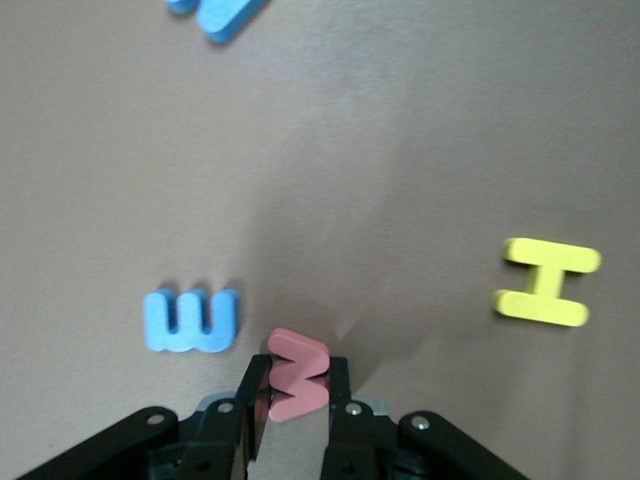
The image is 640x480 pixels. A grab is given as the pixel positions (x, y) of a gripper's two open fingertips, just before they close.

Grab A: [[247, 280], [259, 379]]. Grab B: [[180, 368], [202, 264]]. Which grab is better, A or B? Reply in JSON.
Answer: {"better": "B", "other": "slips"}

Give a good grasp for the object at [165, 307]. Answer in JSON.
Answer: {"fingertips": [[194, 261], [197, 372]]}

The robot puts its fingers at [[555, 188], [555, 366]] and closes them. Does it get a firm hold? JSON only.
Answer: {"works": true}

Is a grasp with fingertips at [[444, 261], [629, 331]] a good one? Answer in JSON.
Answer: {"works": true}

